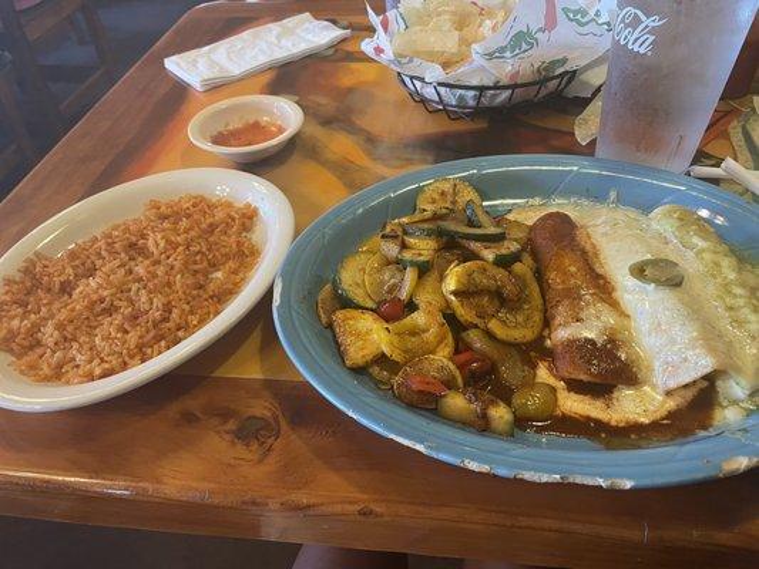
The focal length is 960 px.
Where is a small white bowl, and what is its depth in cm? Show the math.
Location: (242, 115)
Edges: (187, 133), (302, 117)
Size in pixels = sqrt((302 - 187)^2 + (133 - 117)^2) = 116 px
Real size: about 10.6 cm
Depth = focal length * real size / size in pixels = 960 * 10.6 / 116 = 87.7 cm
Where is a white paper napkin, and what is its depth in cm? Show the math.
Location: (254, 51)
Edges: (173, 73), (349, 30)
Size in pixels = sqrt((349 - 173)^2 + (73 - 30)^2) = 181 px
Real size: about 19.2 cm
Depth = focal length * real size / size in pixels = 960 * 19.2 / 181 = 101.8 cm
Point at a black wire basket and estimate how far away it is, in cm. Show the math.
Location: (482, 94)
Edges: (412, 98), (573, 80)
Size in pixels = sqrt((573 - 412)^2 + (98 - 80)^2) = 162 px
Real size: about 14.2 cm
Depth = focal length * real size / size in pixels = 960 * 14.2 / 162 = 84.1 cm
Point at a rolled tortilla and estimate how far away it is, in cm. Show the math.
Location: (581, 306)
Edges: (547, 214), (610, 383)
Size in pixels = sqrt((610 - 547)^2 + (383 - 214)^2) = 180 px
Real size: about 11.8 cm
Depth = focal length * real size / size in pixels = 960 * 11.8 / 180 = 62.9 cm
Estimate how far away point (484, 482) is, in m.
0.579
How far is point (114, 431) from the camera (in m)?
0.624
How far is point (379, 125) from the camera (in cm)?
88.8
